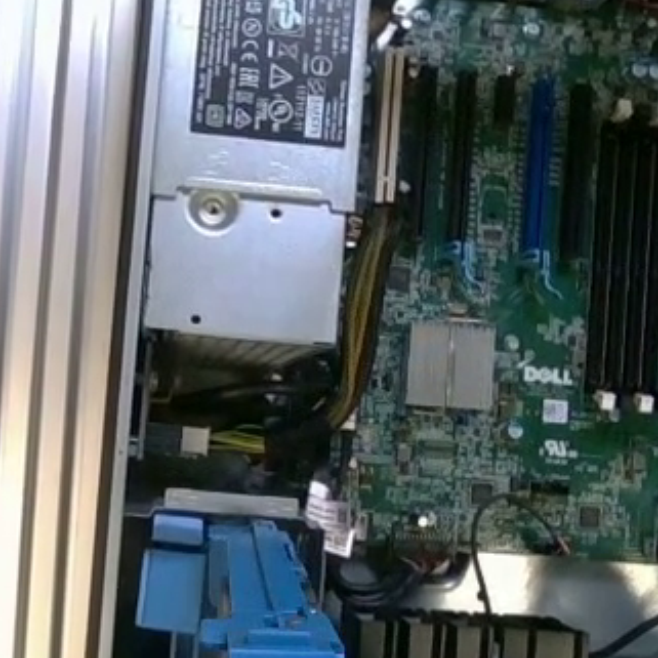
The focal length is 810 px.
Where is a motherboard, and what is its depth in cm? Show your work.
Position in the image: (628, 306)
Edge pixels: (606, 559), (636, 4)
Span in pixels = sqrt((636 - 606)^2 + (559 - 4)^2) = 556 px
Real span ≈ 28.8 cm
Distance from the camera = focal length * real span / span in pixels = 810 * 28.8 / 556 = 42.0 cm
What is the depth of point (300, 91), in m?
0.257
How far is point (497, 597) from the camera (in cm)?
41.5
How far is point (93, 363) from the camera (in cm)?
41.8
